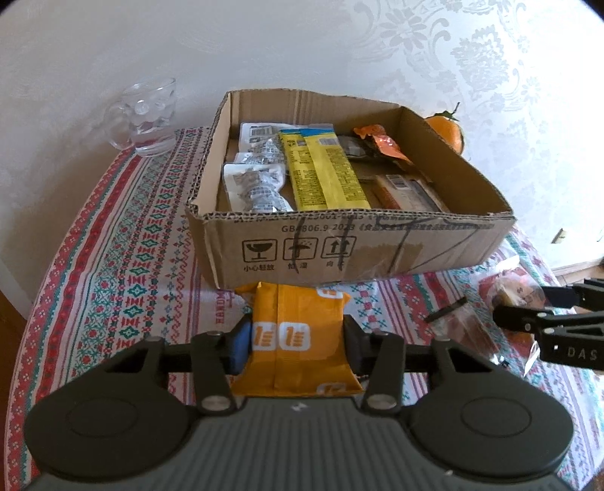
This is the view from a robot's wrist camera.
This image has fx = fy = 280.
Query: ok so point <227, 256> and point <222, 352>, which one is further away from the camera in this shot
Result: Point <227, 256> is more distant.
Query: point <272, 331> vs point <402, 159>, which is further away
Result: My answer is point <402, 159>.
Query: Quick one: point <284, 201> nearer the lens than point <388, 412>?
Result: No
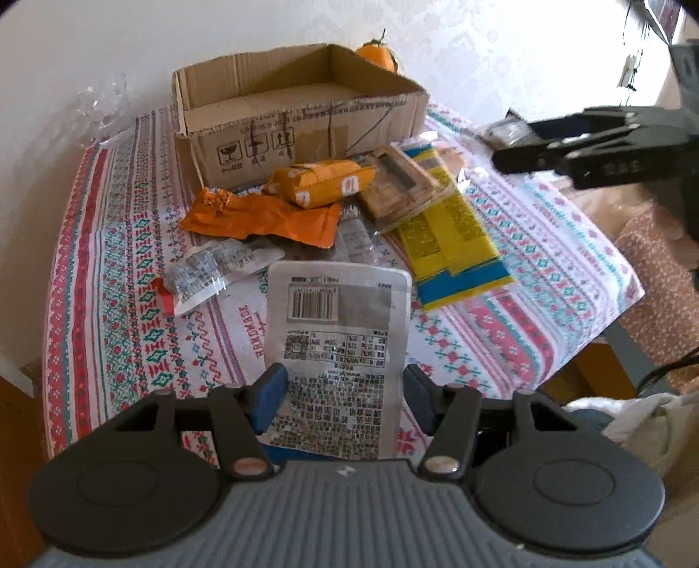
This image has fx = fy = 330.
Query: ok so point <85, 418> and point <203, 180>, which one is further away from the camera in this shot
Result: Point <203, 180> is more distant.
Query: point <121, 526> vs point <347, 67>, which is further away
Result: My answer is point <347, 67>.
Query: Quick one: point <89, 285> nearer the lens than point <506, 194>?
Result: Yes
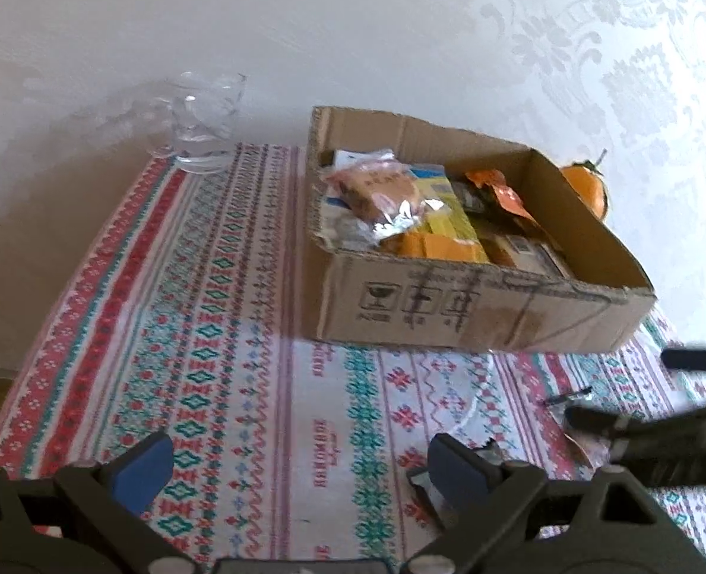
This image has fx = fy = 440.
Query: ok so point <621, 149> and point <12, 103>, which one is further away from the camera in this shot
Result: Point <621, 149> is more distant.
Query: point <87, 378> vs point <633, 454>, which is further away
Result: My answer is point <87, 378>.
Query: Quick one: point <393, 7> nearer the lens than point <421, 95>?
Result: Yes
